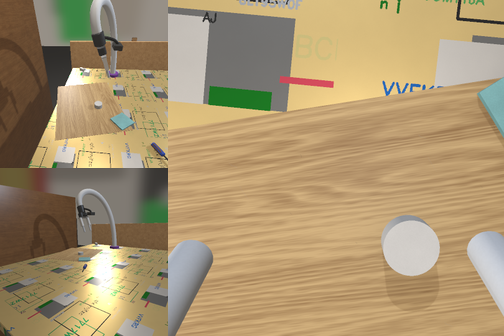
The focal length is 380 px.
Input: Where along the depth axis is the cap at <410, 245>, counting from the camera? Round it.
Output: 29 centimetres.
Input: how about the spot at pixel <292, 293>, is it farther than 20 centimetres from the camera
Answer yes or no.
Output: Yes.
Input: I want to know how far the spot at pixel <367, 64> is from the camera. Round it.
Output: 31 centimetres.
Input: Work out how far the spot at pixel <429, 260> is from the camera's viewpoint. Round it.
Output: 29 centimetres.
